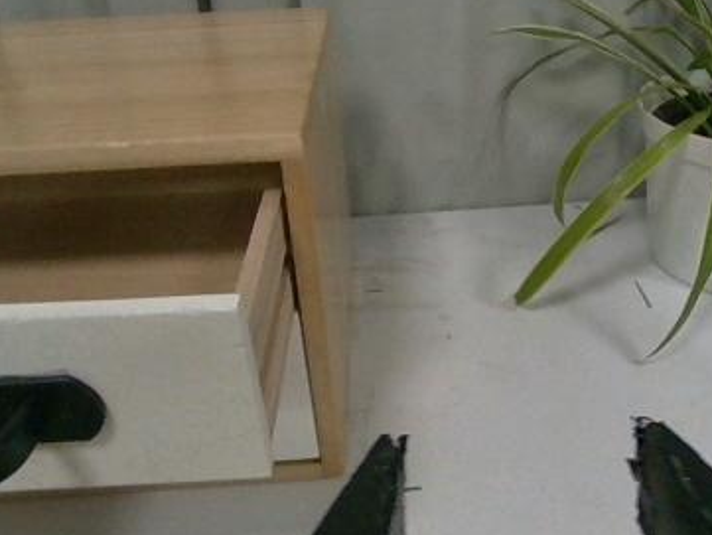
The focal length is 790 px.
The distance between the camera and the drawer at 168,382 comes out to 0.265 m.
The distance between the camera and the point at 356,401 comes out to 0.508 m.
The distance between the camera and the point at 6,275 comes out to 0.423 m.
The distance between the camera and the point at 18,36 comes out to 0.542 m.
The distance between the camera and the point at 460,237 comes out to 0.673 m.
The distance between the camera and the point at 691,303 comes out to 0.489 m.
